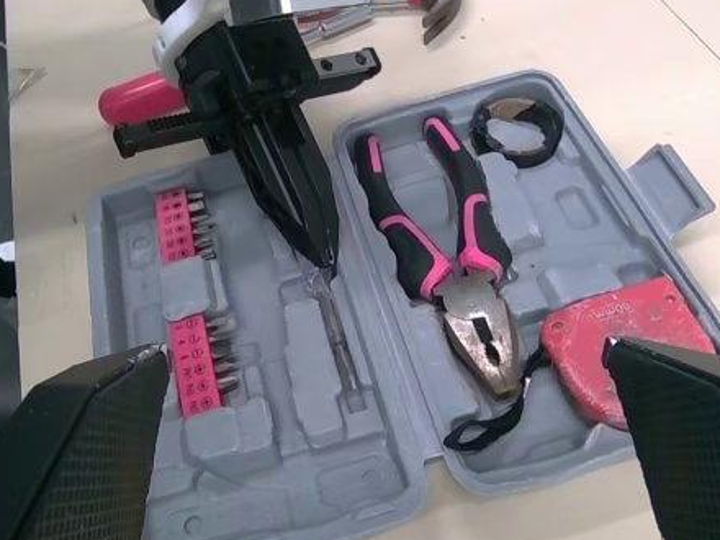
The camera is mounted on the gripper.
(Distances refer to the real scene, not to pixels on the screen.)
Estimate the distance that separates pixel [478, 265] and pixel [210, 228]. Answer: 129 millimetres.
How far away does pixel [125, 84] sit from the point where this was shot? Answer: 366 millimetres.
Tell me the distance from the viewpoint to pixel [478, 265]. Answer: 276 millimetres.
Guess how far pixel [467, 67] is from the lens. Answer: 377 millimetres.
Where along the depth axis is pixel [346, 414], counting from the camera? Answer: 249 millimetres.
